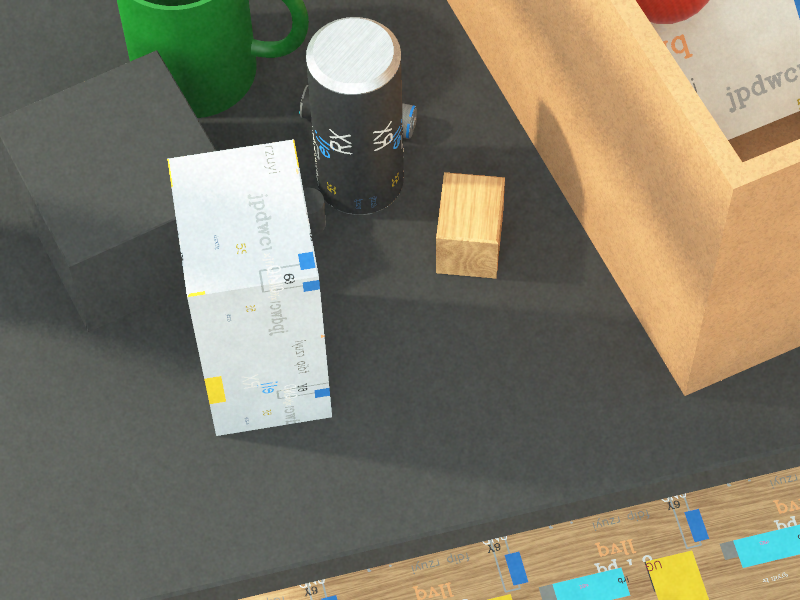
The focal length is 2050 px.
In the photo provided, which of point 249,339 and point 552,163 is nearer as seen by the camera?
point 249,339

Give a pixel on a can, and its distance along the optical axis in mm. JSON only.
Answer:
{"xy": [356, 114], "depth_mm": 1147}

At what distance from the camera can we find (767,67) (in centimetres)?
120.7

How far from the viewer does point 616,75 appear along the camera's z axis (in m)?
1.081

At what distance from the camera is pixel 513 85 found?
1.260m

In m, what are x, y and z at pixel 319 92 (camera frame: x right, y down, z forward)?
(-0.045, -0.116, 1.142)

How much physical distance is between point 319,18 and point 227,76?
9.3cm

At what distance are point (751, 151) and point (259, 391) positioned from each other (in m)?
0.350

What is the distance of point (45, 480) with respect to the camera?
115.9 cm

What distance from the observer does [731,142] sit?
126.3 centimetres

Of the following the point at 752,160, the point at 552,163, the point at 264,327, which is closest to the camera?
the point at 752,160

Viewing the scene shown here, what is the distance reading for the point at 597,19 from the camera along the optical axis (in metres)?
1.075

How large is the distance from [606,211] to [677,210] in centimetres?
11.4

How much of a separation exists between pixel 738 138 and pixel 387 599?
695 mm

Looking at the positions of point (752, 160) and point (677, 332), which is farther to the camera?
point (677, 332)

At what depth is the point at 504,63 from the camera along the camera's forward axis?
1.259 meters

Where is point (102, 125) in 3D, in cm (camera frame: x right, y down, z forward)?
(-17.2, -10.1, 118.6)

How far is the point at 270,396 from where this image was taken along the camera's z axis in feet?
3.741
